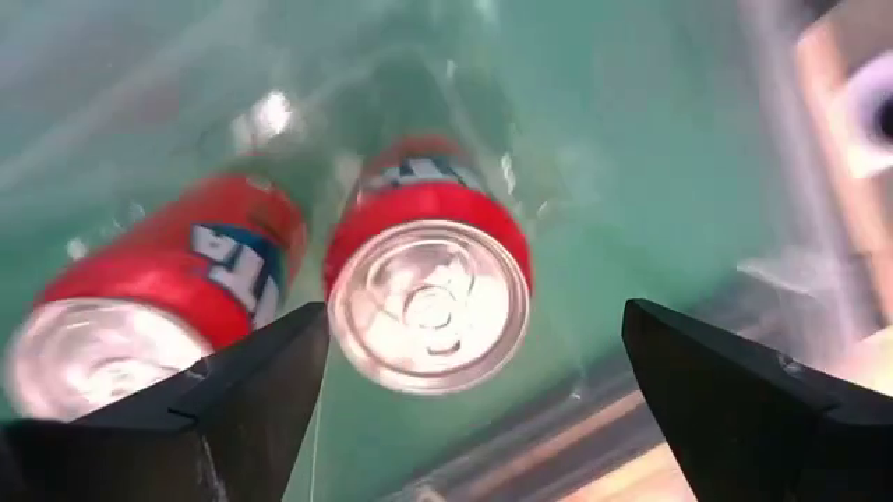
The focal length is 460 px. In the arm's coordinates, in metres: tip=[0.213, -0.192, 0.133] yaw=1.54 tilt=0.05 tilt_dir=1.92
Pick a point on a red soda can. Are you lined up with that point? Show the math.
Red soda can: at (424, 300)
Where the gripper would land: (477, 292)
Gap right in the image ≈ -0.015 m
Gap up in the image ≈ -0.001 m
Image right, in the arm's axes = (cos(yaw), sin(yaw)) = (cos(1.54), sin(1.54)) = (0.031, 1.000)
Image up, in the arm's axes = (-sin(yaw), cos(yaw)) = (-1.000, 0.031)
Move = gap right * image right + gap up * image up = -0.015 * (0.031, 1.000) + (-0.001) * (-1.000, 0.031) = (0.001, -0.015) m
Target = tip + move = (0.213, -0.192) + (0.001, -0.015) = (0.214, -0.207) m
Length of the move = sqrt(0.001^2 + (-0.015)^2) = 0.015 m
Lined up (within 0.02 m)? 0.015 < 0.02, so yes
